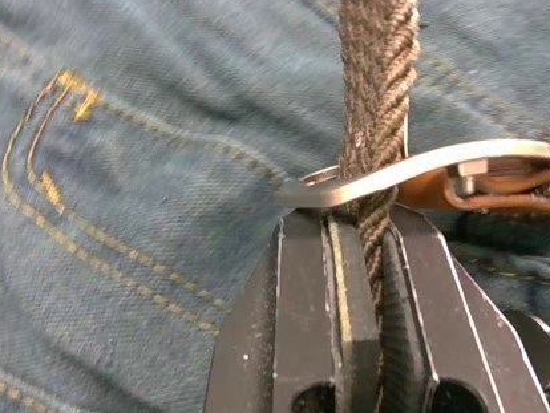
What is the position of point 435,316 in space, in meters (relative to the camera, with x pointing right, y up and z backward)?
(0.020, -0.013, -0.063)

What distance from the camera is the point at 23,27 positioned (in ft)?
0.56

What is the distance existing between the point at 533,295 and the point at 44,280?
0.11 meters

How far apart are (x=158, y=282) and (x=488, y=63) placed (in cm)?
11.3

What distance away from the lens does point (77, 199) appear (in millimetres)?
142

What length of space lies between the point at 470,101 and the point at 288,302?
10.6 cm

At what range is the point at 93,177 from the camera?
14.4cm

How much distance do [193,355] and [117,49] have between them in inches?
3.80

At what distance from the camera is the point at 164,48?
0.536 ft

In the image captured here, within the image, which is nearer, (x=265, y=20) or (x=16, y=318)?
(x=16, y=318)

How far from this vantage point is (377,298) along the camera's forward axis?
73mm

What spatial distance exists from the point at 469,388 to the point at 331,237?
0.092ft

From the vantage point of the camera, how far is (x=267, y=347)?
0.208ft

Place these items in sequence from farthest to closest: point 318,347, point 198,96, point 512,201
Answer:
point 198,96, point 512,201, point 318,347

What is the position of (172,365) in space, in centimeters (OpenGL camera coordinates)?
(-2.3, -3.6, -12.2)

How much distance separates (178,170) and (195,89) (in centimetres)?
2.8

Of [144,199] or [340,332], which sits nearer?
[340,332]

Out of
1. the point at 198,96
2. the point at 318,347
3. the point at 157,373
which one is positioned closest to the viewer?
the point at 318,347

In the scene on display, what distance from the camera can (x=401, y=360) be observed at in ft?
0.21

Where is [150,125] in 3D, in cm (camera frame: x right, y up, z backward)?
(-3.4, 2.3, -15.0)

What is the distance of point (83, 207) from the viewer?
14.1 cm

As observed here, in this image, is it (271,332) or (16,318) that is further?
(16,318)

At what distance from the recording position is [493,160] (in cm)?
8.3
